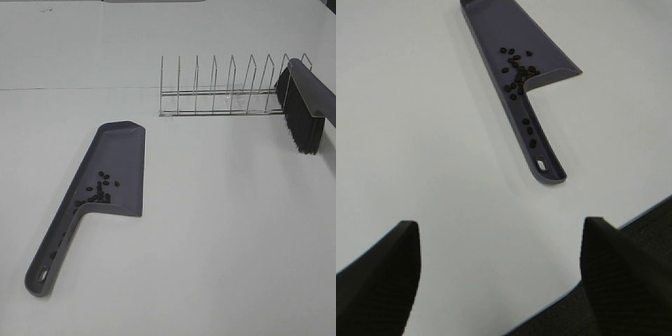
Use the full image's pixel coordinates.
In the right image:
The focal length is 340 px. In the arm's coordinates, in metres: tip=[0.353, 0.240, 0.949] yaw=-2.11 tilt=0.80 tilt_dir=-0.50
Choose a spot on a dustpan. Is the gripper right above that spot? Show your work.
Dustpan: pixel (514, 36)
Going straight down, the gripper lands at: (501, 287)
Gap right in the image ≈ 0.018 m
Gap up in the image ≈ 0.336 m
Image right, in the arm's axes = (cos(yaw), sin(yaw)) = (cos(-2.11), sin(-2.11)) = (-0.513, -0.858)
Image up, in the arm's axes = (-sin(yaw), cos(yaw)) = (0.858, -0.513)
Move = gap right × image right + gap up × image up = 0.018 × (-0.513, -0.858) + 0.336 × (0.858, -0.513) = (0.279, -0.188) m
Goal = tip + move = (0.353, 0.240) + (0.279, -0.188) = (0.632, 0.052) m
Length of the move = √(0.279² + (-0.188)²) = 0.336 m
Lined up (within 0.02 m)? 0.336 ≥ 0.02, so no
